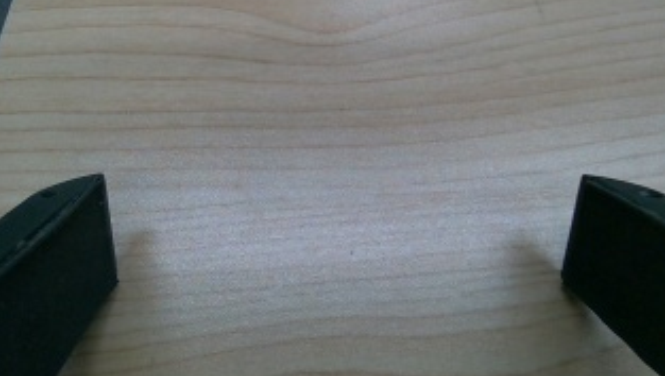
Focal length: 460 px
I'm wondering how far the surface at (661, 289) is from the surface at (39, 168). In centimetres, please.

12.1 centimetres or so.

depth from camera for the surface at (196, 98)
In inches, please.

I'd say 4.4 inches.

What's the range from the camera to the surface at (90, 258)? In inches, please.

2.9 inches, roughly.

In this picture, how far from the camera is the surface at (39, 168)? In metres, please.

It's roughly 0.101 metres from the lens.

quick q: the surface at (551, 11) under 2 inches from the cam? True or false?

False.

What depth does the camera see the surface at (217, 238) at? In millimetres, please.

98 millimetres, roughly.

